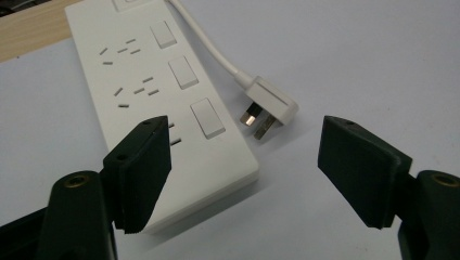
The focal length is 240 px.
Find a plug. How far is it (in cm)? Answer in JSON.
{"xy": [272, 101], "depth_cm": 15.9}
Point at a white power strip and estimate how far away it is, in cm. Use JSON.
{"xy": [149, 82], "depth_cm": 17.9}
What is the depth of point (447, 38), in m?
0.22
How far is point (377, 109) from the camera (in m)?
0.19
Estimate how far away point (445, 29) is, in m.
0.22
